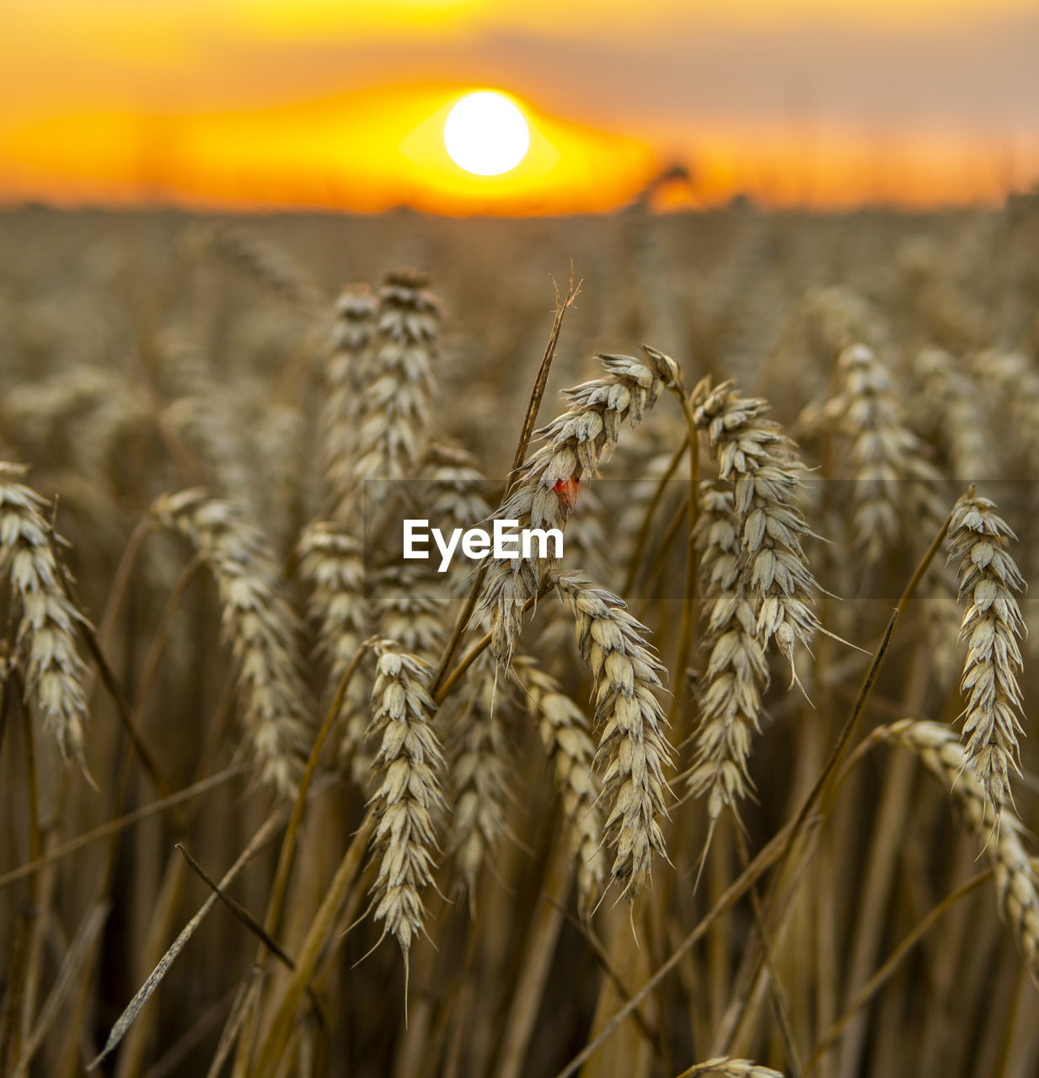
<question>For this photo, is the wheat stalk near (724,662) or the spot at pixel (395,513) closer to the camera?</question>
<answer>the wheat stalk near (724,662)</answer>
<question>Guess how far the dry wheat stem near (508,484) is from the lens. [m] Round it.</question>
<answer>about 0.39 metres</answer>
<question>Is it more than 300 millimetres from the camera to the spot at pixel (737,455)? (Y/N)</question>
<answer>Y</answer>
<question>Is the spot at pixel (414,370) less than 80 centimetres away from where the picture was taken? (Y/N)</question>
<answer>Y</answer>
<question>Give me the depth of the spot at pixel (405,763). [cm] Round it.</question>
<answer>about 38 centimetres</answer>
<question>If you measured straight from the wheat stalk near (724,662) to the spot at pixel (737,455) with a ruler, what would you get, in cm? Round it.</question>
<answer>about 6 centimetres</answer>
